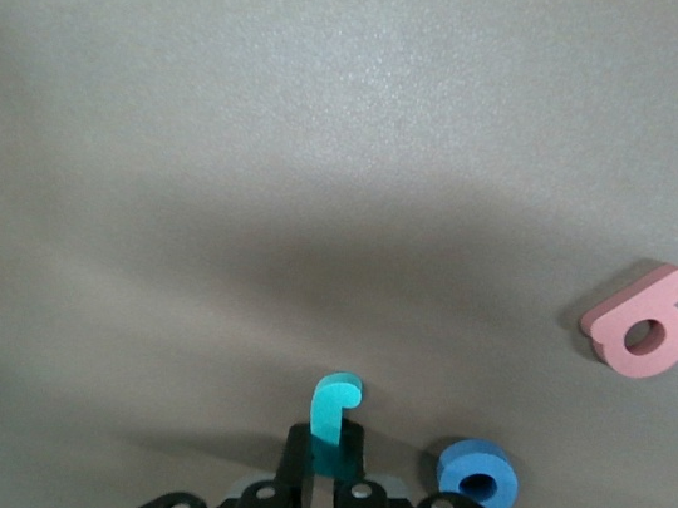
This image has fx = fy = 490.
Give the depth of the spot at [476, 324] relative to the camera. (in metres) 0.145m.
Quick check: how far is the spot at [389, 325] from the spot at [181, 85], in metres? 0.092m.
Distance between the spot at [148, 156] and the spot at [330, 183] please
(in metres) 0.053m.
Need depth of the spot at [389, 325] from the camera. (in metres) 0.147m.
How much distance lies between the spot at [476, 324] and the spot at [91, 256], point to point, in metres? 0.119m.
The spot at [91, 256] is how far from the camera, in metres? 0.150m.
